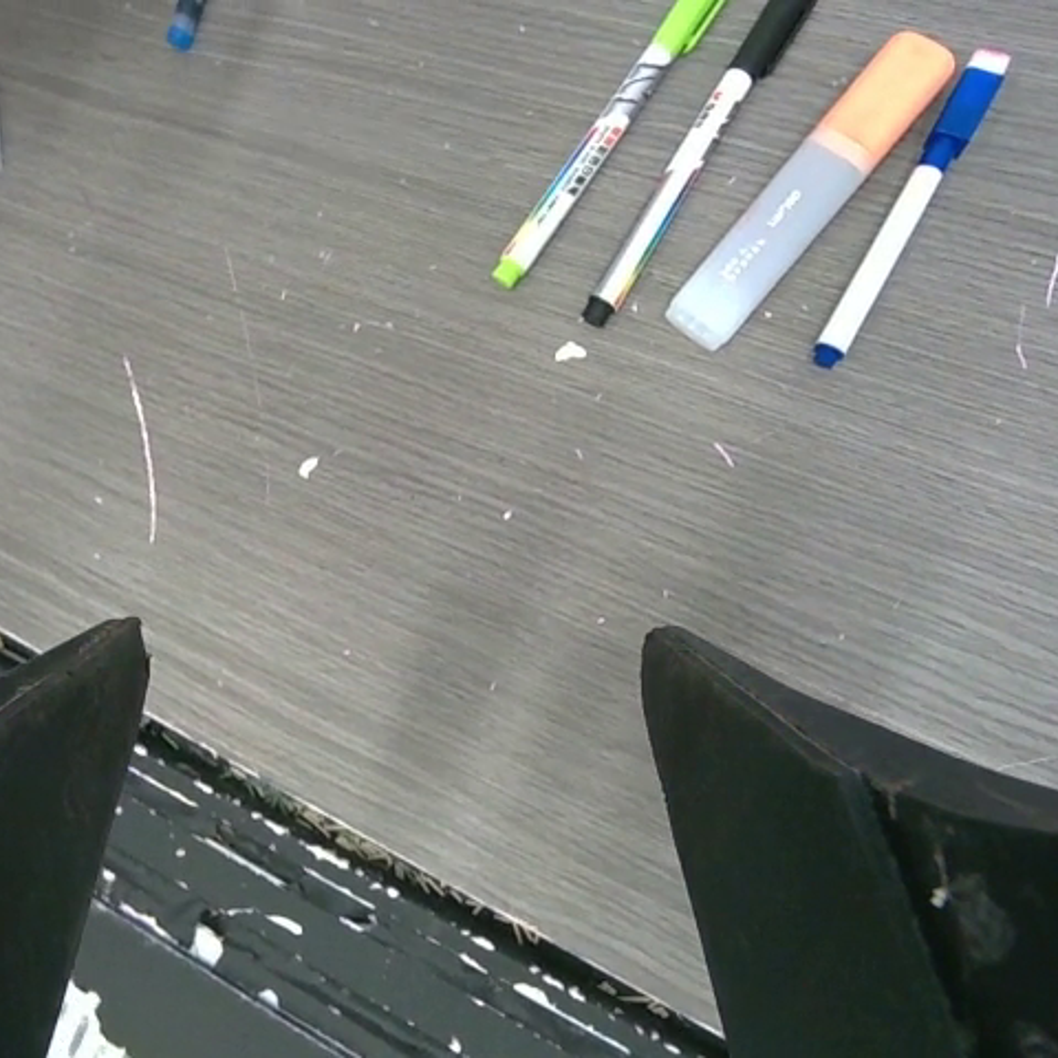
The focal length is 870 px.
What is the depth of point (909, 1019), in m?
0.073
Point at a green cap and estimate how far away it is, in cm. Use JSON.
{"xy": [682, 38], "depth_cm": 30.6}
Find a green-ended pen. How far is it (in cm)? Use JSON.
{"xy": [534, 232], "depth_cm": 31.1}
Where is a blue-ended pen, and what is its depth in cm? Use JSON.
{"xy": [984, 71], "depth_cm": 27.2}
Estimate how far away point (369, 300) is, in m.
0.334
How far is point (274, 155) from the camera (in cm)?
35.2
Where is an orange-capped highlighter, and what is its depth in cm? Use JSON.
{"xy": [911, 67], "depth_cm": 27.4}
